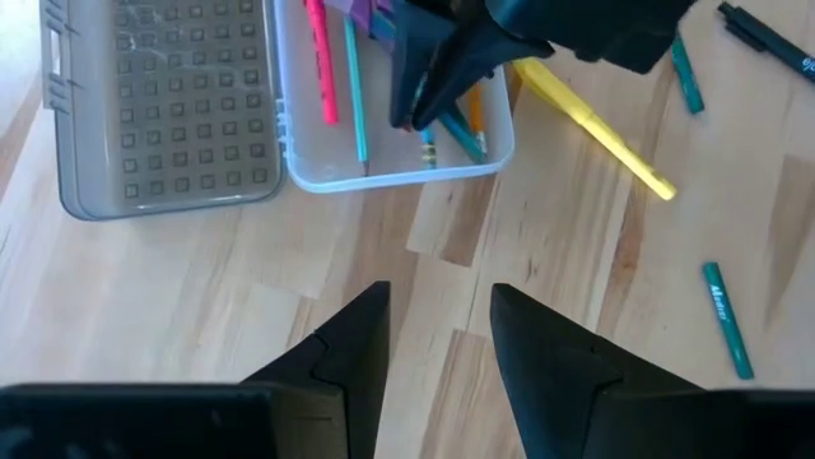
Viewing this image upside down (turned, not mirrored), which side of the pink pen seen at (324, 63) is the dark green pen seen at (715, 279) on, right or left?
[A] left [B] right
-> A
If some code reports x(the dark green pen seen at (715, 279)) > x(the pink pen seen at (324, 63)) for this photo, which way across the image, right or left, does its x-axis run?
[A] left [B] right
-> B
